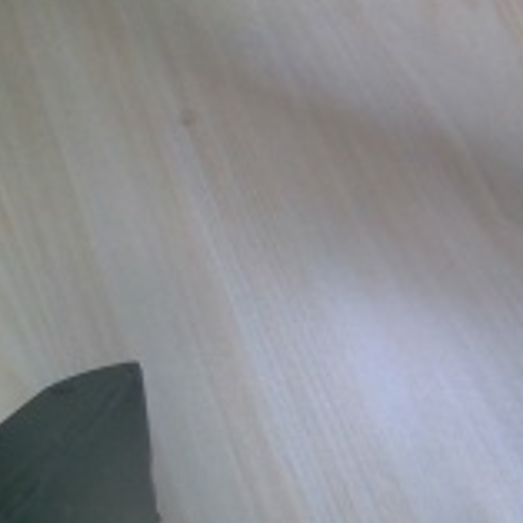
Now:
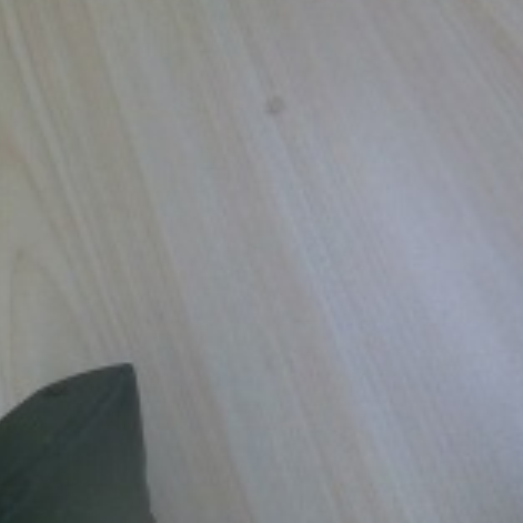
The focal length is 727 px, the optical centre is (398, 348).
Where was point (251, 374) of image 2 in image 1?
[165, 353]
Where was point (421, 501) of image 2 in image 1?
[308, 457]
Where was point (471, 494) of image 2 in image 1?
[349, 451]
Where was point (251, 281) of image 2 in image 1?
[166, 273]
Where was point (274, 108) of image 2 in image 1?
[188, 119]
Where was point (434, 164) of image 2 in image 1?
[326, 171]
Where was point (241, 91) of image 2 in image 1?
[158, 103]
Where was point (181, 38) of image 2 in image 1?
[104, 53]
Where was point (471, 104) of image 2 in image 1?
[360, 119]
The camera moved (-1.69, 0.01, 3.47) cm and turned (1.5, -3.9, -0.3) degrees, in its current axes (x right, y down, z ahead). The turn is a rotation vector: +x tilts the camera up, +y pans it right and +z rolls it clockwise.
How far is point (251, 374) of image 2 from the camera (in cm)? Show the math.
Match in image 1: (165, 353)
Lens distortion: small
Without the rotation = (165, 353) rotated by (-1.5, 3.9, 0.3) degrees = (218, 371)
Shift in x = 218 − 251 = -33 px
Pixels from centre = 218 − 398 = -180 px
Depth = (focal length × move right − pixels from centre × move ahead) ÷ shift = (727 × (-1.69) − (-180) × 3.47) ÷ (-33) = (-1228.63 − (-624.6)) ÷ (-33) = -604.03 ÷ (-33) = 18.3 cm
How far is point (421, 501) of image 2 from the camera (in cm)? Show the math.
Match in image 1: (308, 457)
Lens distortion: small
Without the rotation = (308, 457) rotated by (-1.5, 3.9, 0.3) degrees = (357, 475)
Shift in x = 357 − 421 = -64 px
Pixels from centre = 357 − 398 = -41 px
Depth = (focal length × move right − pixels from centre × move ahead) ÷ shift = (727 × (-1.69) − (-41) × 3.47) ÷ (-64) = (-1228.63 − (-142.27)) ÷ (-64) = -1086.36 ÷ (-64) = 17.0 cm
